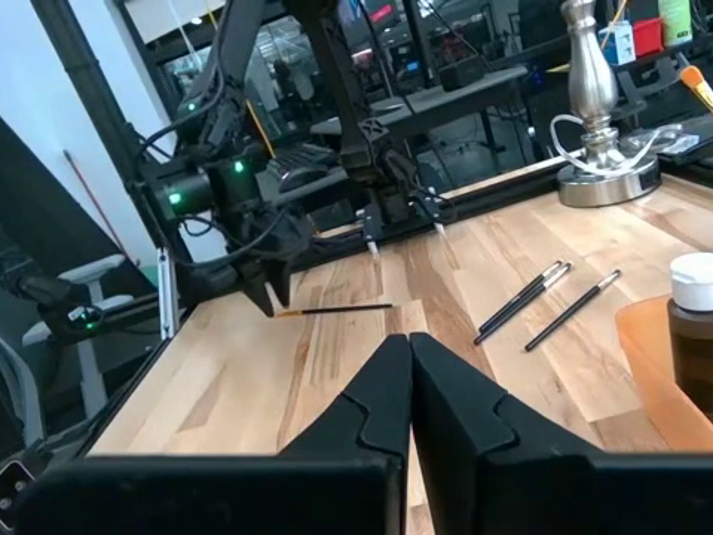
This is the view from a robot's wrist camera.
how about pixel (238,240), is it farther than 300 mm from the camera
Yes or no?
yes
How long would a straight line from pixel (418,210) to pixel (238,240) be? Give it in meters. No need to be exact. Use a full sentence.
The segment joining pixel (418,210) and pixel (238,240) has a length of 0.31 m.
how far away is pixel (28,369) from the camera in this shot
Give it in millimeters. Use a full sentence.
The z-distance from the camera to pixel (28,369) is 1269 mm.
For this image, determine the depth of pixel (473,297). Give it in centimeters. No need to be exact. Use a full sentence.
Pixel (473,297) is at a depth of 51 cm.
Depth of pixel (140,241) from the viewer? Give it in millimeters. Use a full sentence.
Pixel (140,241) is at a depth of 3450 mm.
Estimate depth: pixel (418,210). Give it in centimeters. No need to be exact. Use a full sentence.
The estimated depth of pixel (418,210) from the camera is 77 cm.
